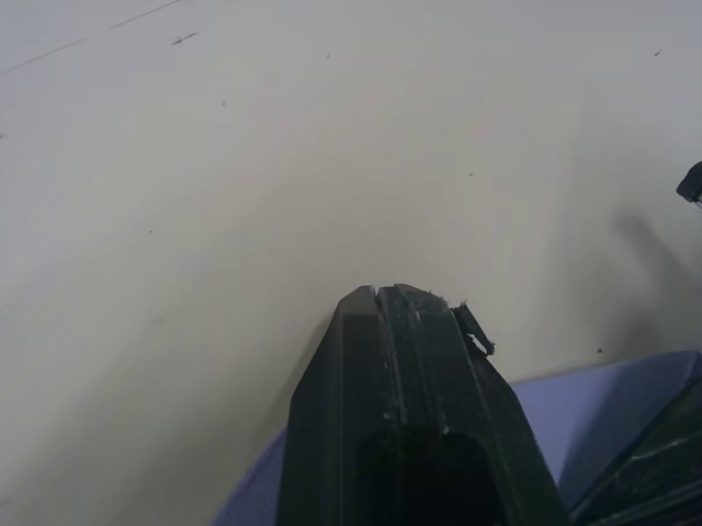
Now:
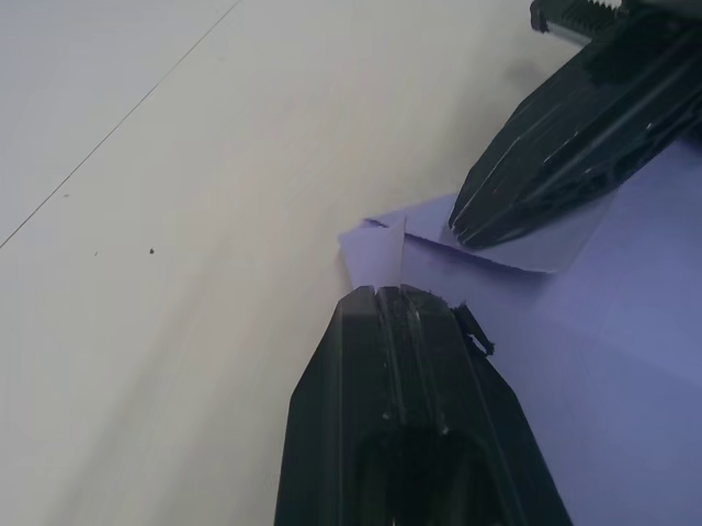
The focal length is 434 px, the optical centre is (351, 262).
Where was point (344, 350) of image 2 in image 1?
on the gripper
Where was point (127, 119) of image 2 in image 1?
out of view
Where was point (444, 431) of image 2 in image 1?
on the gripper
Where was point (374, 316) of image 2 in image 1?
on the gripper
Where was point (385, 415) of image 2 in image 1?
on the gripper
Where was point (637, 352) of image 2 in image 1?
out of view
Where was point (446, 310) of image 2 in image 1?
on the gripper
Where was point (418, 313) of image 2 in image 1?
on the gripper
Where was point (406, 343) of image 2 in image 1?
on the gripper
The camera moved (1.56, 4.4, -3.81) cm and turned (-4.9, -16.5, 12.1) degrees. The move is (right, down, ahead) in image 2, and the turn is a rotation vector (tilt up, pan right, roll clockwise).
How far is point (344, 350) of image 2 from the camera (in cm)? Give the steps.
Match in image 1: it moves with the camera, so can't triangulate
Depth ≈ 6.4 cm
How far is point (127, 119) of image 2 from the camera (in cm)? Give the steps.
Match in image 1: out of view, so can't triangulate
Depth ≈ 17.6 cm
